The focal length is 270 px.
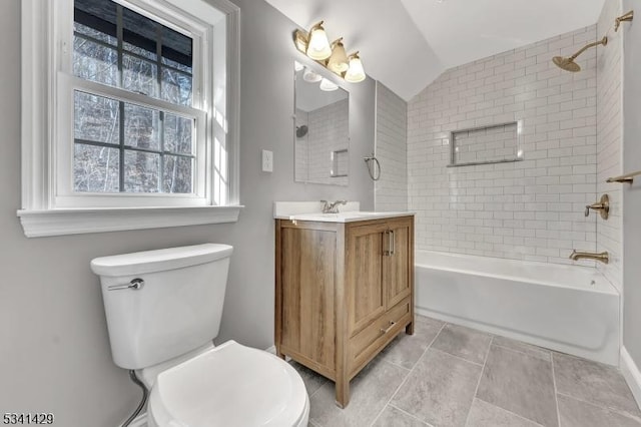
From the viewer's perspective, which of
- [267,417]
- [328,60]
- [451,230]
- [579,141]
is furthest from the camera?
[451,230]

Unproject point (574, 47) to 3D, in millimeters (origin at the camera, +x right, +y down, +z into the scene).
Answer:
(2157, -1408, 2277)

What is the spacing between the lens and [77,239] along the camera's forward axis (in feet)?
3.08

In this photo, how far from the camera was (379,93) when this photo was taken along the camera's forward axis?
260 centimetres

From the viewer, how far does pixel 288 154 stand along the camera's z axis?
170 cm

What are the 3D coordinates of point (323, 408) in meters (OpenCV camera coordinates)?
(0.01, 0.95, 1.30)

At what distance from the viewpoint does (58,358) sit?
912mm

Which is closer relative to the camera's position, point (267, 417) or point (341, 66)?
point (267, 417)

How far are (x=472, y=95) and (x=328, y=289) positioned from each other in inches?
102

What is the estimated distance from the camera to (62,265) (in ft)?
3.00

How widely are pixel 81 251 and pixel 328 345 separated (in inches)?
44.1

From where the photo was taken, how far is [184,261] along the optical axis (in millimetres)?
988

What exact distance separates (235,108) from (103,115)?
549 mm

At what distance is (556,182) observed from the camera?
236 centimetres

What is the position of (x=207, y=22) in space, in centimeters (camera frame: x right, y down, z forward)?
(-57, -97, 137)

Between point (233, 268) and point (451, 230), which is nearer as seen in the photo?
point (233, 268)

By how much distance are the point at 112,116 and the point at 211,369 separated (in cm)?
106

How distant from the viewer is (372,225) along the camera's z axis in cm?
150

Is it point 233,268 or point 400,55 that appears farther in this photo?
point 400,55

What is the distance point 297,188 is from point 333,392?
1.18 metres

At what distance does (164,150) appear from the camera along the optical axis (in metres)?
1.27

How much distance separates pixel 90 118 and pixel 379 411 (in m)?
1.77

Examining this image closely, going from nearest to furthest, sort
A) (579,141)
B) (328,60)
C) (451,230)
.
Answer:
1. (328,60)
2. (579,141)
3. (451,230)
